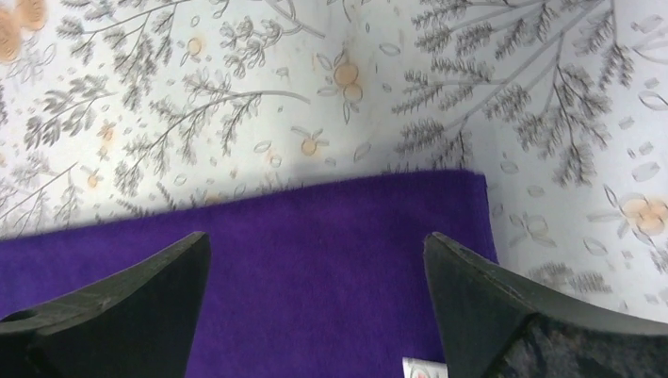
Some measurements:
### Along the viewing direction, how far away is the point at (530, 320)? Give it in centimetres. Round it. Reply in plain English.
The point at (530, 320) has a depth from the camera of 8 cm.

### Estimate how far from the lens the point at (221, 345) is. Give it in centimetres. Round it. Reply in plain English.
The point at (221, 345) appears at a camera distance of 27 cm.

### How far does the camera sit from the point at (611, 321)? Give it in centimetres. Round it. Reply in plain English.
The point at (611, 321) has a depth from the camera of 7 cm.

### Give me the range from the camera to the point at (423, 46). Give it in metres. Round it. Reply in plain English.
From the lens, the point at (423, 46) is about 0.19 m away.

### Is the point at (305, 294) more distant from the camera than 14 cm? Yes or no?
Yes.

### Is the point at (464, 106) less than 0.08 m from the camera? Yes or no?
No.

